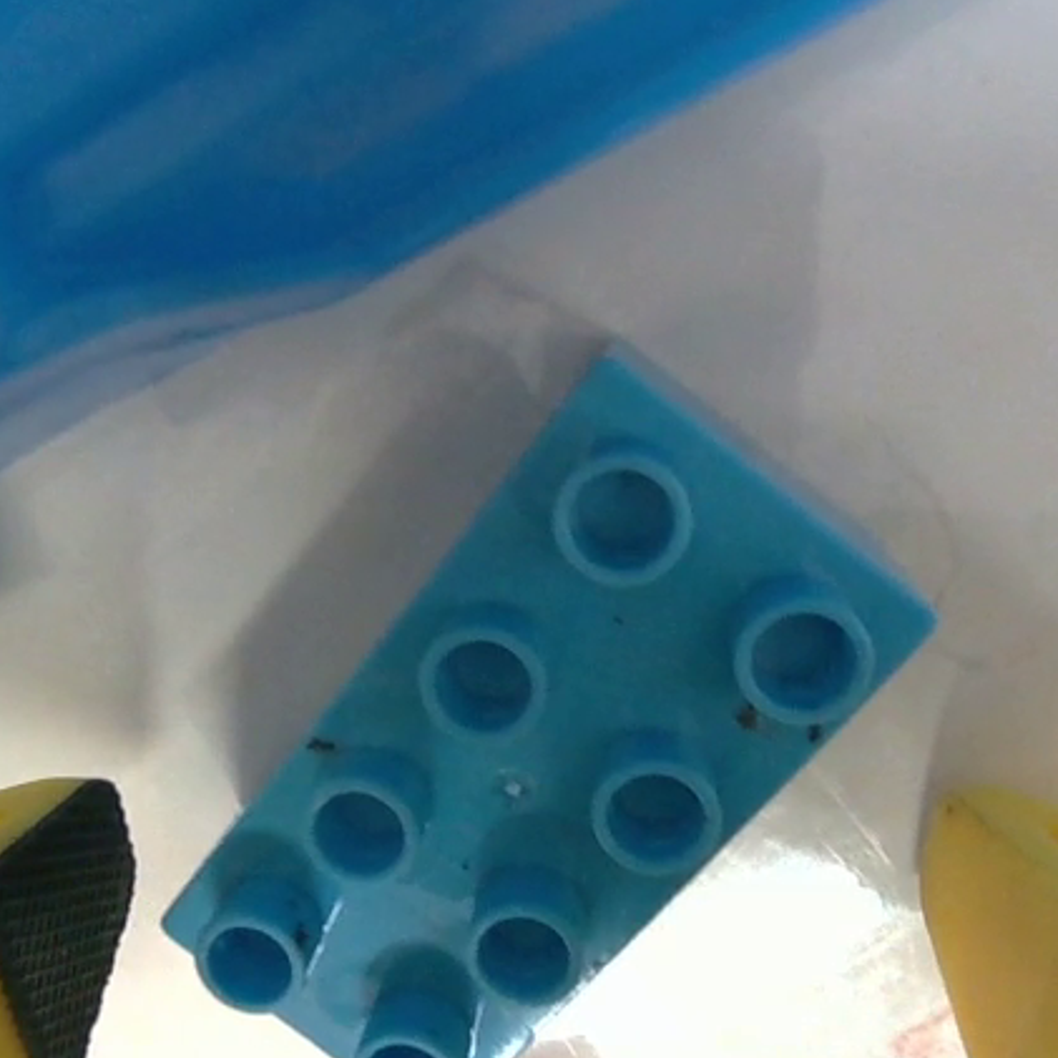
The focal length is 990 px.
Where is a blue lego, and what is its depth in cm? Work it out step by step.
Position in the image: (647, 634)
Edge pixels: (385, 641), (680, 888)
Size in the image = √((680 − 385)² + (888 − 641)²) = 385 px
Actual size ≈ 3.1 cm
Distance from the camera = focal length × actual size / size in the image = 990 × 3.1 / 385 = 8.0 cm
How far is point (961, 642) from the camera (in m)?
0.090
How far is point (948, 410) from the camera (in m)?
0.086
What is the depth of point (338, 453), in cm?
9.4
